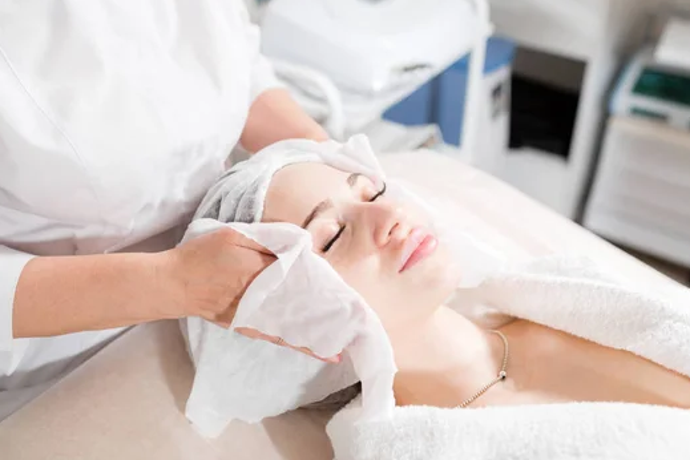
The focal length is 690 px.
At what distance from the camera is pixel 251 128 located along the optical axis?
1.15 m

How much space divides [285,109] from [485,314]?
18.6 inches

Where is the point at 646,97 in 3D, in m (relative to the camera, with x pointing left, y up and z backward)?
(-0.82, 0.36, -1.87)

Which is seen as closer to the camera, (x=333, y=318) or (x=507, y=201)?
(x=333, y=318)

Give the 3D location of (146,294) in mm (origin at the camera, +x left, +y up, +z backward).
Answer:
(231, -75, -799)

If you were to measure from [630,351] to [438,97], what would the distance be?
1.19 metres

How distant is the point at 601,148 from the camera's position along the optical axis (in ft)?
7.39

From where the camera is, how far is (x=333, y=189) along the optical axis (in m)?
0.93

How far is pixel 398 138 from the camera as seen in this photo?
1.76 metres

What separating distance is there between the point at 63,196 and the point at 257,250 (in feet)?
0.81

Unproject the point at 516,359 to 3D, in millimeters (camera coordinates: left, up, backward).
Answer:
(-252, -190, -1006)

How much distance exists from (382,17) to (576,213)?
110 cm

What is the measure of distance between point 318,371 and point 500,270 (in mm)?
344

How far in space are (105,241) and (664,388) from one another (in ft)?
2.50

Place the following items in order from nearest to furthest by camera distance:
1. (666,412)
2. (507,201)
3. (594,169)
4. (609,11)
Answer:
(666,412) < (507,201) < (609,11) < (594,169)

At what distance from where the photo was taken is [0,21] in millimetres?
762

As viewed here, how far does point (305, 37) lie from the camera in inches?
60.2

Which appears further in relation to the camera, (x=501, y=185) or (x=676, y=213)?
(x=676, y=213)

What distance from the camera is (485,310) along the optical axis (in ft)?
3.66

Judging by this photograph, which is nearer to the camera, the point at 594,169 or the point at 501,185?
the point at 501,185

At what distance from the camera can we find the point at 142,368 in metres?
1.00

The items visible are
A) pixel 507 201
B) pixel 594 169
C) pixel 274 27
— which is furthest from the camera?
pixel 594 169

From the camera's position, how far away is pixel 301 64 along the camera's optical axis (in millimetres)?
1552
